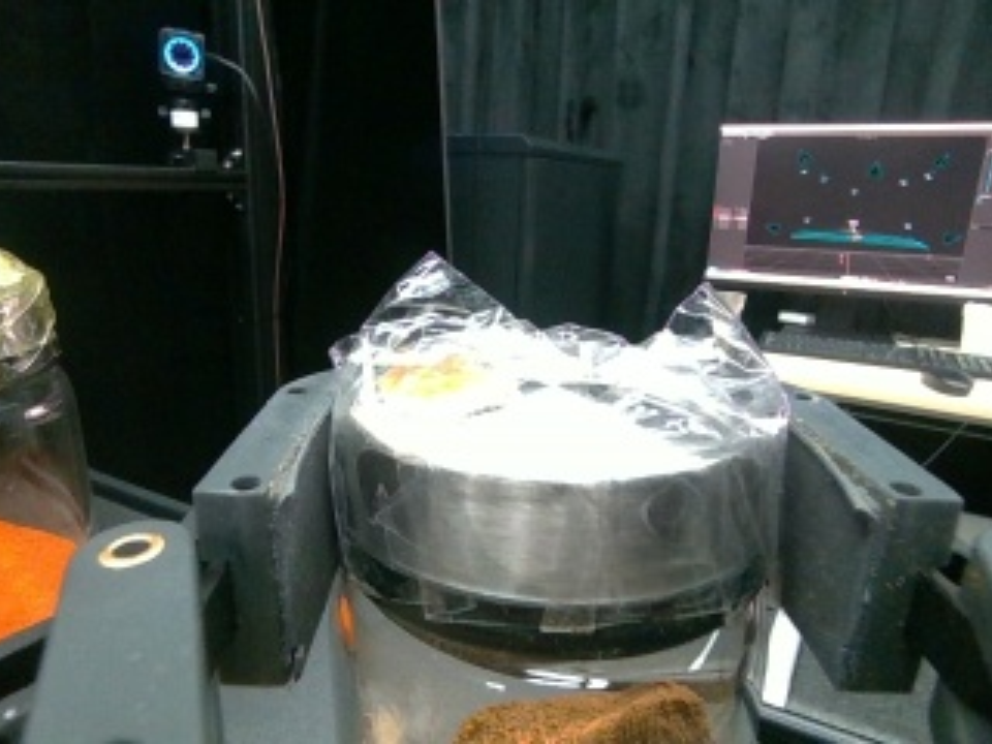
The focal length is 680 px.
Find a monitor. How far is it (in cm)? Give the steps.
Location: (878, 209)
Endpoints: (872, 293), (880, 126)
Span in pixels = √((880 - 872)² + (293 - 126)²) = 167 px
Real span ≈ 39.6 cm
Distance from the camera = focal length · real span / span in pixels = 680 · 39.6 / 167 = 161.2 cm
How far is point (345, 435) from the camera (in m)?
0.081
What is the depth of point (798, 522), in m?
0.084
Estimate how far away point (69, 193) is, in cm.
109.4
